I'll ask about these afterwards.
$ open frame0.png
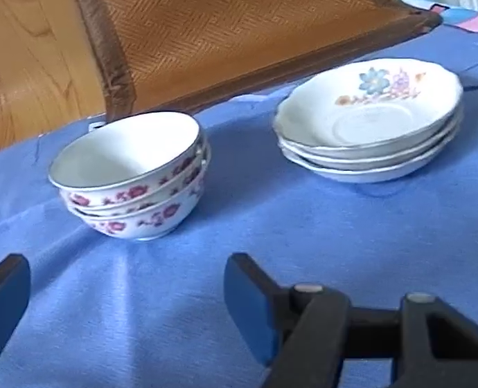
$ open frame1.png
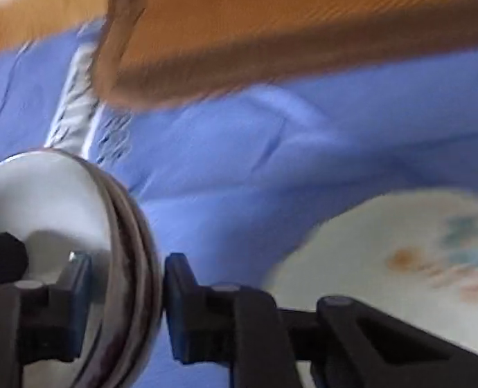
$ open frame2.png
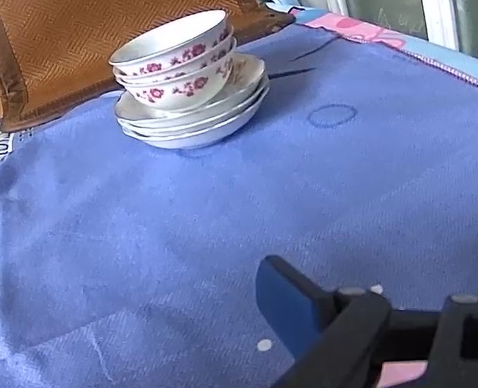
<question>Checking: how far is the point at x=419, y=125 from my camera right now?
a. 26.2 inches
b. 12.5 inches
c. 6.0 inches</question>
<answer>b</answer>
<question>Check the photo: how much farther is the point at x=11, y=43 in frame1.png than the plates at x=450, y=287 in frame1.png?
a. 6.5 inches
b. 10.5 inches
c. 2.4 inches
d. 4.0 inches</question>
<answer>b</answer>
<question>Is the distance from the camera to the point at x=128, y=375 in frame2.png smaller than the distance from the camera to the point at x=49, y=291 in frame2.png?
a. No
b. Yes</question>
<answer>b</answer>
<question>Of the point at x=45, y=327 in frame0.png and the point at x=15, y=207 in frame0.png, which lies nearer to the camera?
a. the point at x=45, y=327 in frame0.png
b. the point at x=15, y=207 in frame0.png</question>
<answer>a</answer>
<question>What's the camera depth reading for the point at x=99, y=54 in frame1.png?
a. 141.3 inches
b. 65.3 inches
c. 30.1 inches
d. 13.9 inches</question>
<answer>d</answer>
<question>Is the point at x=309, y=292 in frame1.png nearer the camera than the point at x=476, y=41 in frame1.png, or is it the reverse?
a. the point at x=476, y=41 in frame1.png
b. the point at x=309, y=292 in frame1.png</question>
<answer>b</answer>
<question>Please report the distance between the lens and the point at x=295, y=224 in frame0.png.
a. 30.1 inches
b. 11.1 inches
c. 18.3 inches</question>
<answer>b</answer>
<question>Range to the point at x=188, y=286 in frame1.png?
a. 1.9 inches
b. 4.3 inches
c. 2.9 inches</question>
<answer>b</answer>
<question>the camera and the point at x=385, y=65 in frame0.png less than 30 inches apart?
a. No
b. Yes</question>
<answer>b</answer>
